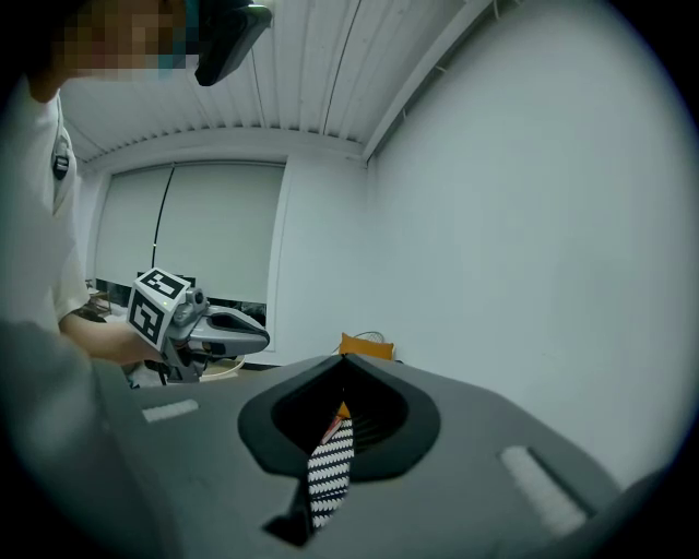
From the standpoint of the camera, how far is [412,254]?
1.307 meters

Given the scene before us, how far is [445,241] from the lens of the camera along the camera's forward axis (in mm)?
982

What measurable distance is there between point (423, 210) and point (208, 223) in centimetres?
288.8

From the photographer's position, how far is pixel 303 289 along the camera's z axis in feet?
7.080

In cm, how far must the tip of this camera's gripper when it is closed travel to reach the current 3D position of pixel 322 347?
229.3

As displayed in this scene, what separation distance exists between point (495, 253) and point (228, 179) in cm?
331.7

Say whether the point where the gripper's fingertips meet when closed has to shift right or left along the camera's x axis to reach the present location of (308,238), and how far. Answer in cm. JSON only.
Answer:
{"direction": "left", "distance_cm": 50.7}

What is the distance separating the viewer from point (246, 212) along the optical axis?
2154 mm

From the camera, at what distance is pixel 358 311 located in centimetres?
221.8

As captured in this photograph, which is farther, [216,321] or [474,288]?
[474,288]

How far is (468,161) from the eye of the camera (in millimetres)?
772

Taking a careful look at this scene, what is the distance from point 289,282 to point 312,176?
5.133ft

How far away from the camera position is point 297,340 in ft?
7.030

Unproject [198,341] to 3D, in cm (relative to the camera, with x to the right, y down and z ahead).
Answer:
(-18.7, 8.0, 15.9)

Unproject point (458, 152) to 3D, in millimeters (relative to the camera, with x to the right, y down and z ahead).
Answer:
(762, -858, 838)

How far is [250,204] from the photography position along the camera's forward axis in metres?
2.164

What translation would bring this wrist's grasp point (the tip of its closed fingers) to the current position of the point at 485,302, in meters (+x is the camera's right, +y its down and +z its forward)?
(0.699, 0.073, 0.570)

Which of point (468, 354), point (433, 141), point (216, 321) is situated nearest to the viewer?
point (216, 321)

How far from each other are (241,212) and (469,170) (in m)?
2.714

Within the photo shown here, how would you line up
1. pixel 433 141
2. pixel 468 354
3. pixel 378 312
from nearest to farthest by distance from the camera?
pixel 468 354 → pixel 433 141 → pixel 378 312

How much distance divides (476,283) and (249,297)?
2550mm

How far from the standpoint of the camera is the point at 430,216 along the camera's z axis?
112.4 centimetres

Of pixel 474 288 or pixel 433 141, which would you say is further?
pixel 433 141

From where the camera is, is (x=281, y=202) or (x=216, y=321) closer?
(x=216, y=321)

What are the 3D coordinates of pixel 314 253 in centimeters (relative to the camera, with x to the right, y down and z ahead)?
(-43.7, -32.0, 217.5)

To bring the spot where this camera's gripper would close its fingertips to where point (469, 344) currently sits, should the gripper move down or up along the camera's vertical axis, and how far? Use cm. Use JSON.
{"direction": "down", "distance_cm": 30.1}

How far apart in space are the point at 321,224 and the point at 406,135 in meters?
1.508
